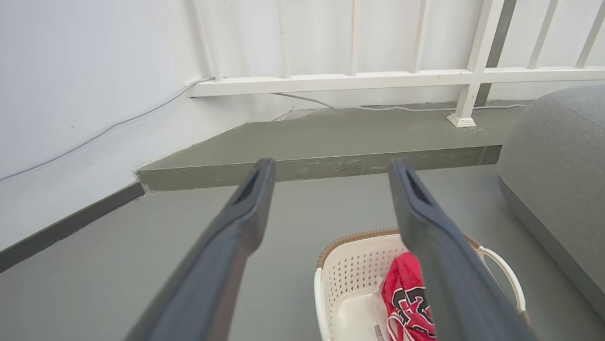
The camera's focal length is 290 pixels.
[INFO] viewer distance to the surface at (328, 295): 19 inches
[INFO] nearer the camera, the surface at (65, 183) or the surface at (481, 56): The surface at (65, 183)
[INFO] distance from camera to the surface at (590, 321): 19 inches
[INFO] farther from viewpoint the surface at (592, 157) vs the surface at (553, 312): The surface at (553, 312)
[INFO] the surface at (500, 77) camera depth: 33 inches
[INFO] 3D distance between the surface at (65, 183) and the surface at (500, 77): 49 inches
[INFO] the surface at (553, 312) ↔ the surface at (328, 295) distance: 17 inches
